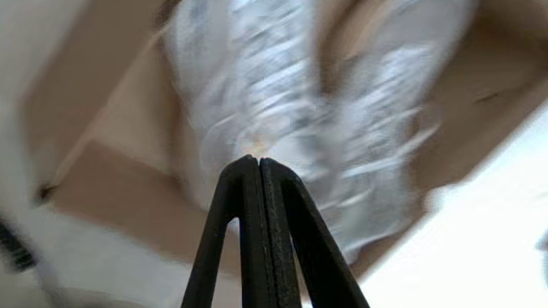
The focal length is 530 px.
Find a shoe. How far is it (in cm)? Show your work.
Location: (239, 40)
Edges: (166, 54), (313, 54)
Apparent span = 313 - 166 = 147 px
Physical span ≈ 11.6 cm
Depth = focal length × physical span / apparent span = 530 × 11.6 / 147 = 41.8 cm
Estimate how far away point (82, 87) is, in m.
0.371
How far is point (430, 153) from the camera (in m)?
0.519
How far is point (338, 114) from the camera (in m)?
0.472
